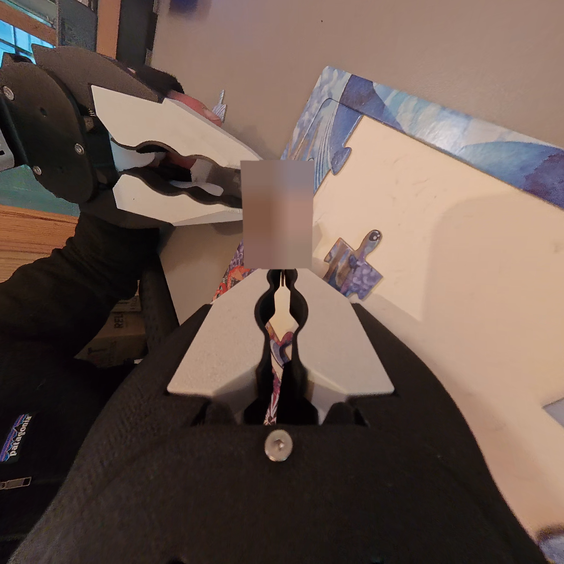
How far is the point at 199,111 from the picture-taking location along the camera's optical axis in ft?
0.48

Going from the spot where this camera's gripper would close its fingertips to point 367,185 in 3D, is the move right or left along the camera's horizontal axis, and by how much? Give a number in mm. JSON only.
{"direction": "right", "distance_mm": 44}

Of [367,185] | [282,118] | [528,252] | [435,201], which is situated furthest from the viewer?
[282,118]

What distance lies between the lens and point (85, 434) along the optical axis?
28.0cm

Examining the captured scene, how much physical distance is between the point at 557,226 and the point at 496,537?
87 mm

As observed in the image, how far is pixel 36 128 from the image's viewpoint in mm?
137

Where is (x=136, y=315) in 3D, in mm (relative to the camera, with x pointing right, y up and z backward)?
(-1885, -435, -3064)

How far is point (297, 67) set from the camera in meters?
0.17

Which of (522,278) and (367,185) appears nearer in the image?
(522,278)

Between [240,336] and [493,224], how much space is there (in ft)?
0.33

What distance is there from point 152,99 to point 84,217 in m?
0.28

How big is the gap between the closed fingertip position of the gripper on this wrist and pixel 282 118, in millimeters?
111

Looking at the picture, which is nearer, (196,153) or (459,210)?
(459,210)

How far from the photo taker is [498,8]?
87 mm

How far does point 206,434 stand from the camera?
51 mm

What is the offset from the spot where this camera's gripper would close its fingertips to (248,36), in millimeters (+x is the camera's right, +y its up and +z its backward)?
(-32, 211, -66)

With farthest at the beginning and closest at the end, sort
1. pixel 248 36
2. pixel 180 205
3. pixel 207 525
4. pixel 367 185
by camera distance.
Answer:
pixel 248 36
pixel 180 205
pixel 367 185
pixel 207 525

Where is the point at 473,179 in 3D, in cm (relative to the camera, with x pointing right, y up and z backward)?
(7.4, 4.0, -9.1)

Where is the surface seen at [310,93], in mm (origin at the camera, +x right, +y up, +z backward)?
(19, 126, -157)

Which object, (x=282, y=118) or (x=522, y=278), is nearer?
(x=522, y=278)

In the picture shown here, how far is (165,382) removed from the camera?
66 mm

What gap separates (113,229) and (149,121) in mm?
254

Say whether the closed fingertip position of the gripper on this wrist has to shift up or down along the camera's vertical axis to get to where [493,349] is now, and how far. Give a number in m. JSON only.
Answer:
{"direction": "down", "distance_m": 0.039}

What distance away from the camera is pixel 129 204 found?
0.508 ft

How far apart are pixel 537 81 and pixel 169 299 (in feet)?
1.31

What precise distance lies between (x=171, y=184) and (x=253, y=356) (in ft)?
0.44

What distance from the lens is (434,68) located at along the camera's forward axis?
0.10 metres
